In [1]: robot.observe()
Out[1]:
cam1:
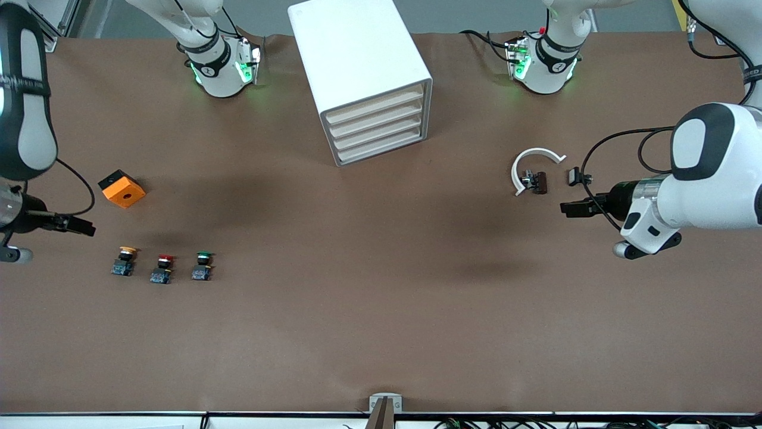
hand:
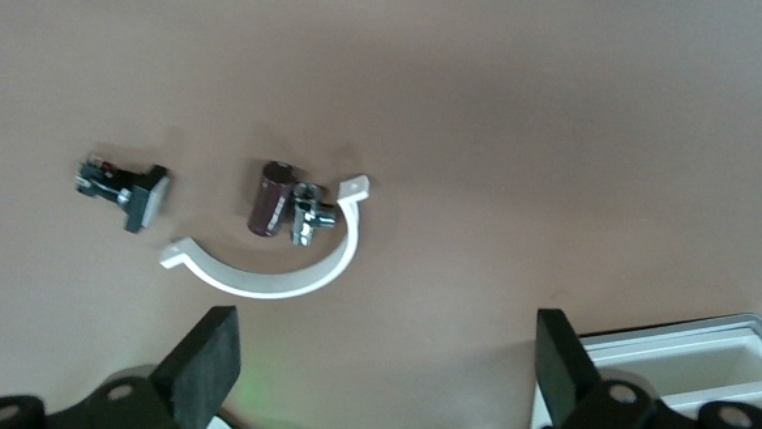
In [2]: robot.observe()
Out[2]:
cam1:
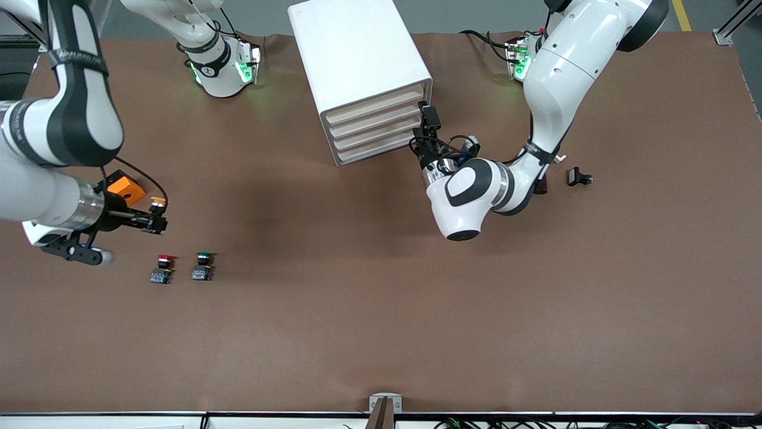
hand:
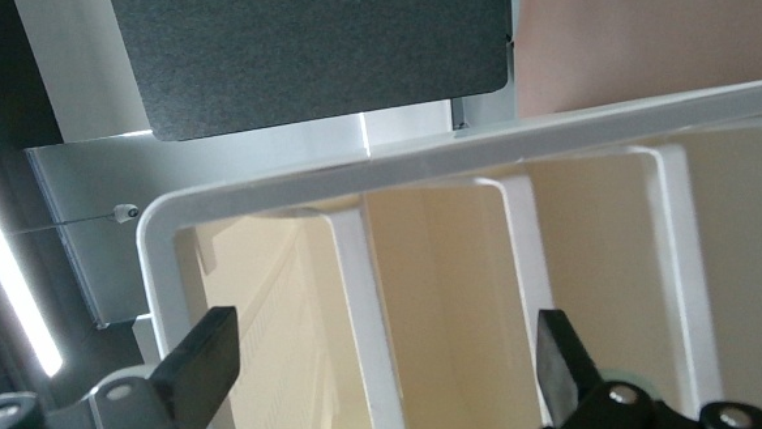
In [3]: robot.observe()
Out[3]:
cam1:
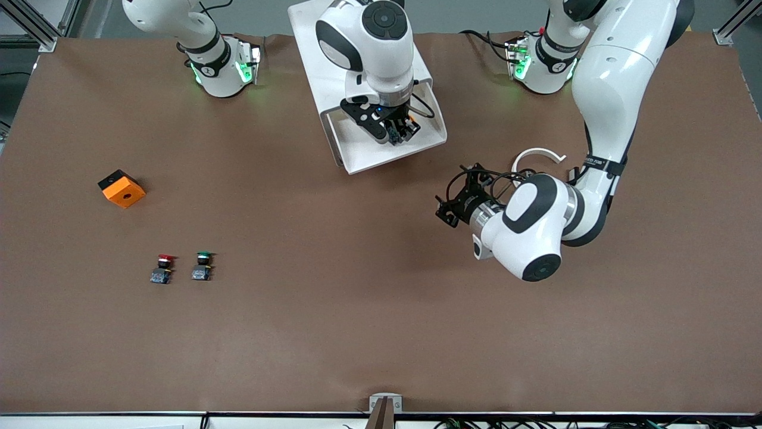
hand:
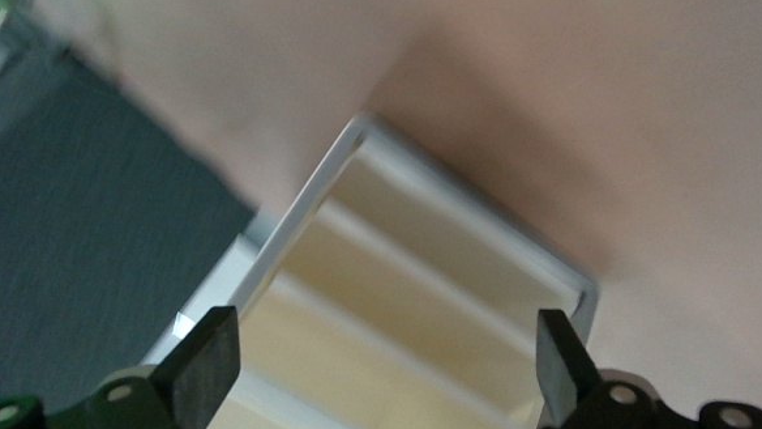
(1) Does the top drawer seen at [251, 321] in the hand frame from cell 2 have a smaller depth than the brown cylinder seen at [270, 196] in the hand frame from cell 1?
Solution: yes
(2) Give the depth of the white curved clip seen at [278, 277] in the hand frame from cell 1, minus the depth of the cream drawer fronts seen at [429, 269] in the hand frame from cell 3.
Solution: 7.3 cm
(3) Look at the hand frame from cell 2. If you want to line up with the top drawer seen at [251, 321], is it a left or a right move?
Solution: left
